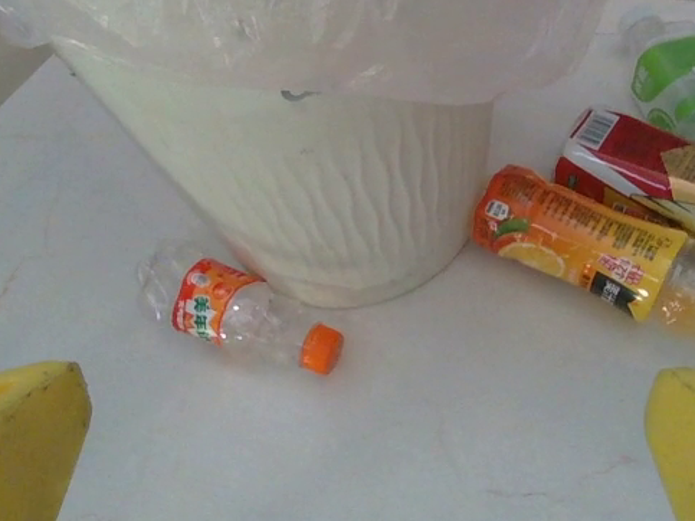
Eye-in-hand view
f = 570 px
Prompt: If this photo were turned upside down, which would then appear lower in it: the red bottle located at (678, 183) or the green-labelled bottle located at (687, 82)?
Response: The green-labelled bottle.

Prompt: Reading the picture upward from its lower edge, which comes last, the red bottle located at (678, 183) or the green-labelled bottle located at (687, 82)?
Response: The green-labelled bottle.

